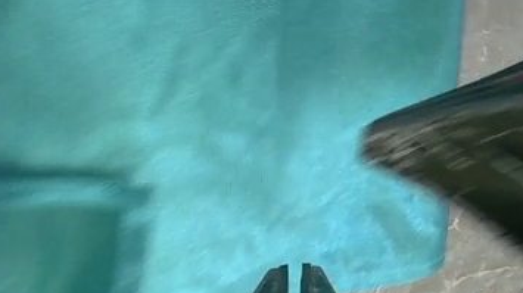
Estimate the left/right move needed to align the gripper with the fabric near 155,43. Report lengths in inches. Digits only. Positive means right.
-1.7
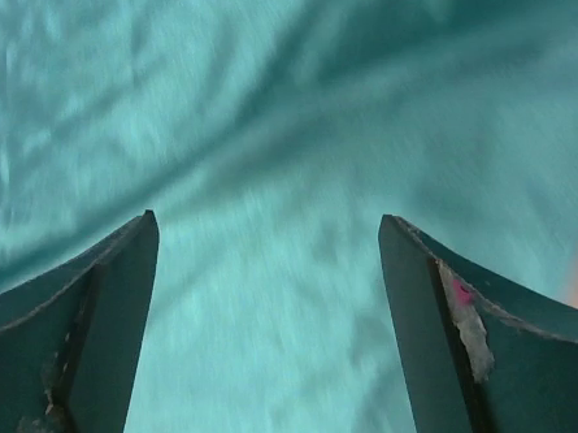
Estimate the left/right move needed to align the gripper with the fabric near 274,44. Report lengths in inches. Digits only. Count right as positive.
0.1
